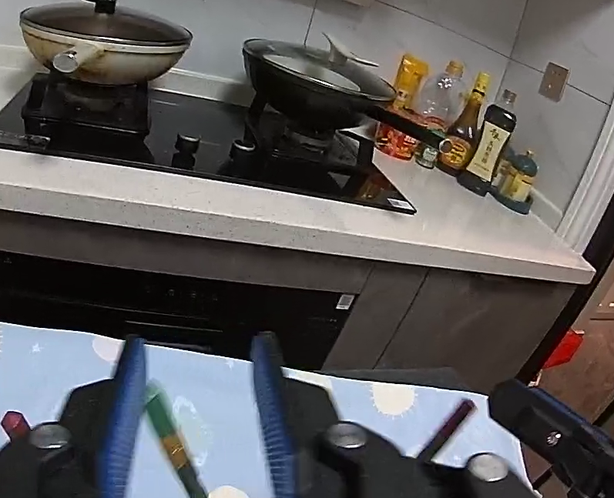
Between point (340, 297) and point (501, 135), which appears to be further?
point (501, 135)

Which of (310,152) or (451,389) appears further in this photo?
(310,152)

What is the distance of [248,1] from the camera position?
101.1 cm

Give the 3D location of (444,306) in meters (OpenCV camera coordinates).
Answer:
(0.273, 0.112, 0.899)

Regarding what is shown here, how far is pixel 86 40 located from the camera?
0.608 metres

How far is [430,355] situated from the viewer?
38.63 inches

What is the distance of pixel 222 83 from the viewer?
3.560 ft

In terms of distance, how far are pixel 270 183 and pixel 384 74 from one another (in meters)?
0.648

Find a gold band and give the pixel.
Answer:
(173, 450)

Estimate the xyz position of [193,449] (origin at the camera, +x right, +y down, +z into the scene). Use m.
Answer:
(-0.092, 0.178, 0.381)

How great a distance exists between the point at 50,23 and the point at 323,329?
706mm

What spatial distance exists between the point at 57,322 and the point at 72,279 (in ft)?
0.316

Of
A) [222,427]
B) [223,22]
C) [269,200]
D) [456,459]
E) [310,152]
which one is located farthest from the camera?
[223,22]

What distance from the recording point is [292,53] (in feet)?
2.776

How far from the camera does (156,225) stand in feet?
1.998

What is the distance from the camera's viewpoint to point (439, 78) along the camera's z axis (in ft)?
3.989

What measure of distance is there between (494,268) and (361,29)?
0.683 m

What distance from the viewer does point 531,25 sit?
1.205 meters
